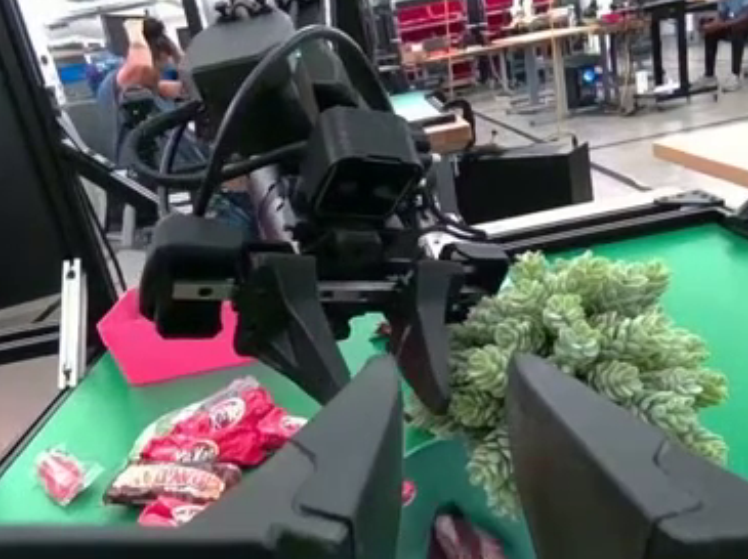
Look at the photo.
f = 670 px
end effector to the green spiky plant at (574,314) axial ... 7.3 in
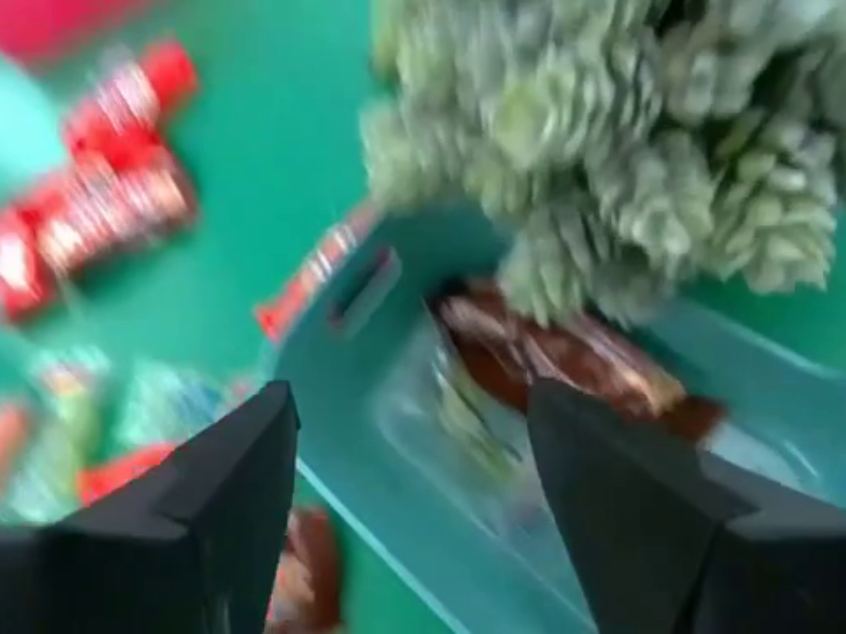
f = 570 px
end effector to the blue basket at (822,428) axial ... 1.5 in
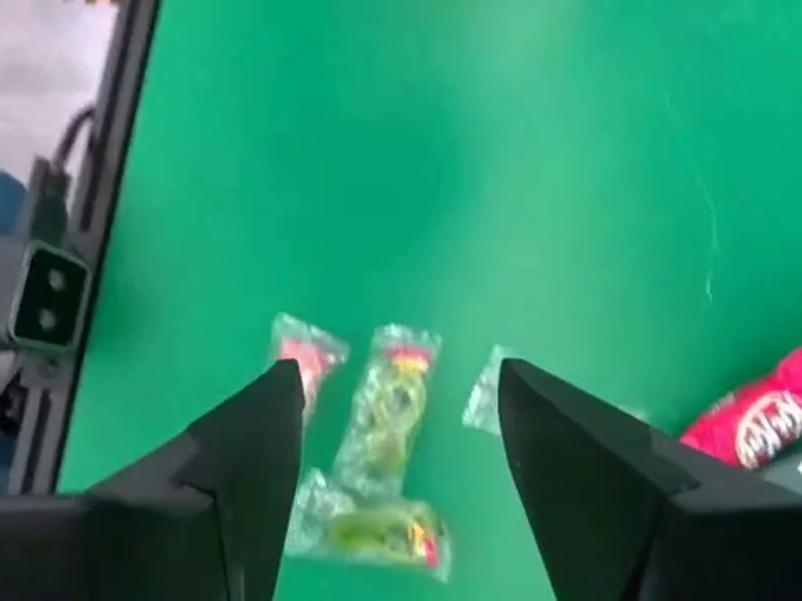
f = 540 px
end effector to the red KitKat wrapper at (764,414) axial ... 3.7 in
